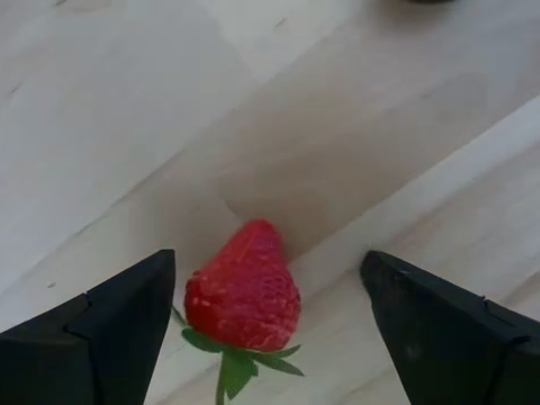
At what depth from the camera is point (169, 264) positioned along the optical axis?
95 millimetres

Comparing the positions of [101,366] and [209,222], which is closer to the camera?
[101,366]

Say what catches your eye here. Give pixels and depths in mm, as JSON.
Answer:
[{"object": "strawberry", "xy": [244, 297], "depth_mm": 92}]

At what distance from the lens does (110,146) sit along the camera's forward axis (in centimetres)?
11.0

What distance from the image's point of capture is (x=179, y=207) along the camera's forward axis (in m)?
0.11

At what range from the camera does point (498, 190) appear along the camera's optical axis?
11.0 centimetres

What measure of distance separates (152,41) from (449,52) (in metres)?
0.08

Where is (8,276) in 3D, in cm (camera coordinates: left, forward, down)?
(9.0, 11.6, 2.5)

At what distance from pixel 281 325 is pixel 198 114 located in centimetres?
6.5

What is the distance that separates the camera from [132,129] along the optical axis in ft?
0.36

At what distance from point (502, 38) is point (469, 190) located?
42 millimetres

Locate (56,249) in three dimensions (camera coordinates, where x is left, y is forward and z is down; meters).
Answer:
(0.071, 0.115, 0.016)

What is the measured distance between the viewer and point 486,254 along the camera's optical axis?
0.11m

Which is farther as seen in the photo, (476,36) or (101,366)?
(476,36)

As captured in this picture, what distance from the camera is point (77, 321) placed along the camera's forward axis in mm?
62

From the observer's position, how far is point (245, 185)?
0.11 m

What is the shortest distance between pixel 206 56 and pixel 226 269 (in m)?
0.06

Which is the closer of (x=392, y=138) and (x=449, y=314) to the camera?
(x=449, y=314)
